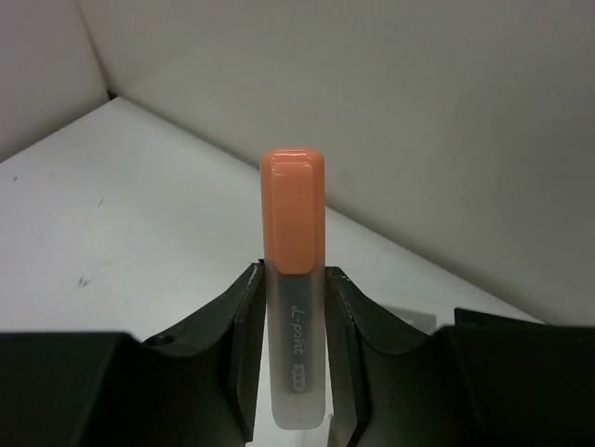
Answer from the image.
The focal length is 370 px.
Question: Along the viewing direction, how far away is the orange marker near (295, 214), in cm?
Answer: approximately 12.8 cm

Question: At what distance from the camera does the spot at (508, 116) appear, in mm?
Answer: approximately 327 mm

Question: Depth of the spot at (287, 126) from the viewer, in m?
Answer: approximately 0.495 m

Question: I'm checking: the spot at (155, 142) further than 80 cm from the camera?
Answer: no

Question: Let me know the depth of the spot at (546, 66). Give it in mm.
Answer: approximately 287 mm

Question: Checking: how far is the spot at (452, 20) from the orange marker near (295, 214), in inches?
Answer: approximately 10.8 in

